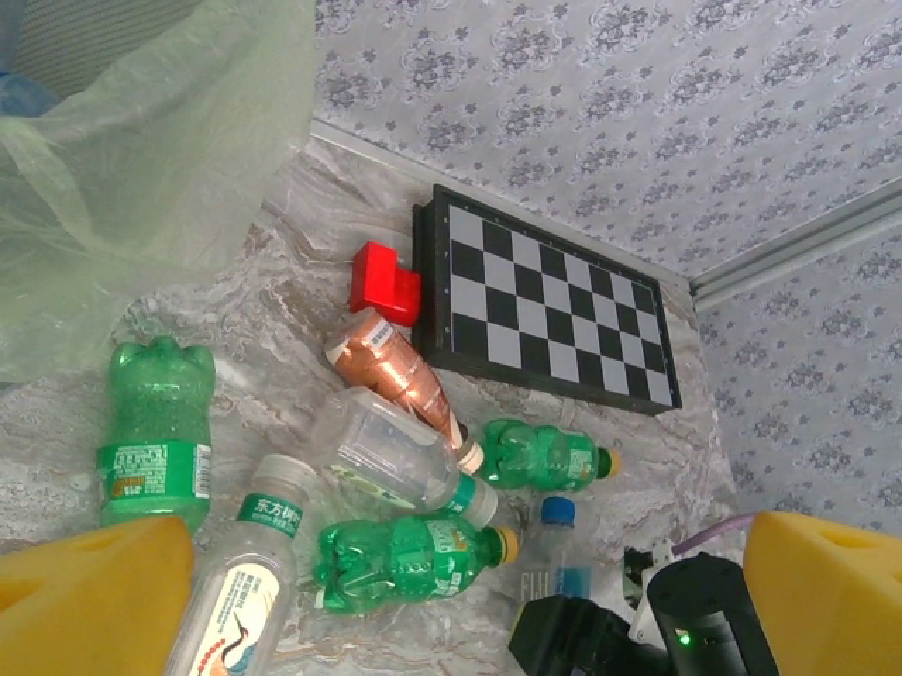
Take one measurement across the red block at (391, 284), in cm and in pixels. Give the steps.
Physical span ≈ 6.5 cm
Opposite edges: (352, 274), (420, 293)
Span in pixels = √((420 − 352)² + (293 − 274)²) = 71 px
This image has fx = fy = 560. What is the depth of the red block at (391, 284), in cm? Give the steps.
Distance from the camera = focal length × physical span / span in pixels = 560 × 6.5 / 71 = 51.3 cm
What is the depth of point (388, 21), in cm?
47.6
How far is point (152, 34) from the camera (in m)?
0.25
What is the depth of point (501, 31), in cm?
49.0
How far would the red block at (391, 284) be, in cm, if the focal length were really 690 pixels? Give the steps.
Distance from the camera = focal length × physical span / span in pixels = 690 × 6.5 / 71 = 63.2 cm
